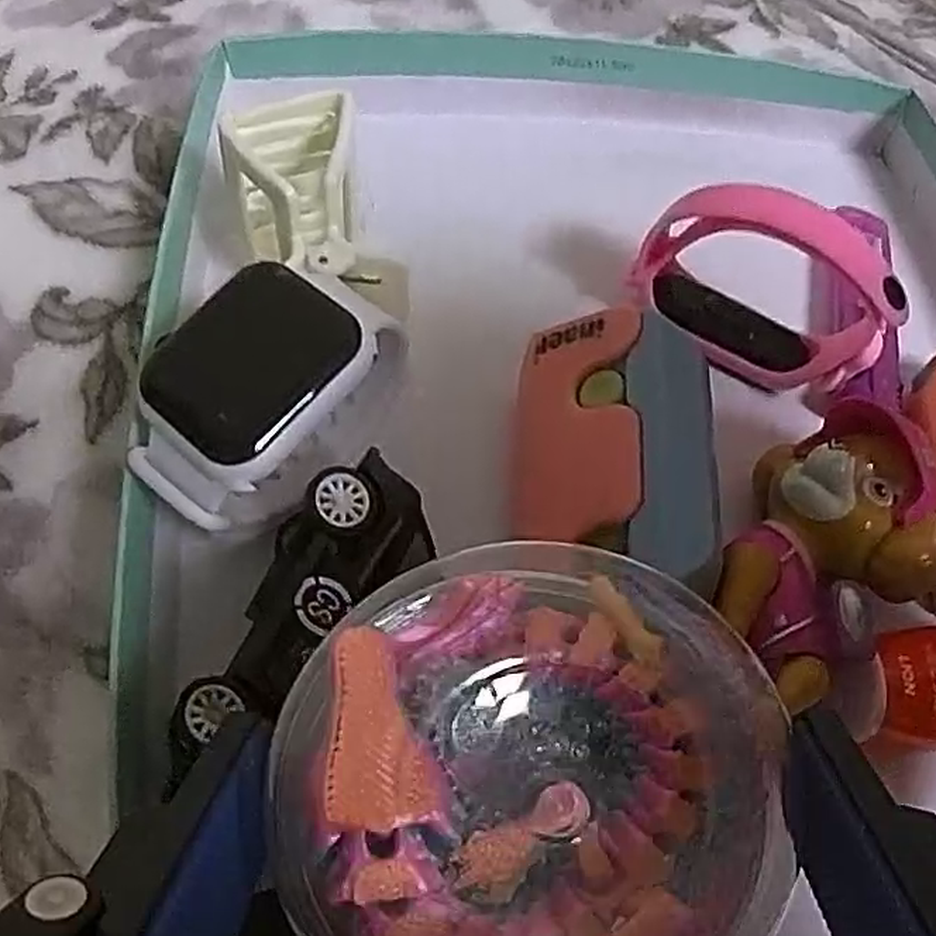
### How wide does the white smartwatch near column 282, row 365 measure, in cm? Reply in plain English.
A grasp on the white smartwatch near column 282, row 365 requires a jaw opening of about 5.1 cm.

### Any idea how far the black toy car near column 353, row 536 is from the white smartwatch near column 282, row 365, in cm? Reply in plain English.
The distance separating the black toy car near column 353, row 536 and the white smartwatch near column 282, row 365 is roughly 3.2 cm.

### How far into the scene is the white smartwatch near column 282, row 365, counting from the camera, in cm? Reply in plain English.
The distance between the lens and the white smartwatch near column 282, row 365 is 14.6 cm.

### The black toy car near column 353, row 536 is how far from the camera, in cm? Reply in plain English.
As far as I can tell, the black toy car near column 353, row 536 is 14.8 cm from the camera.

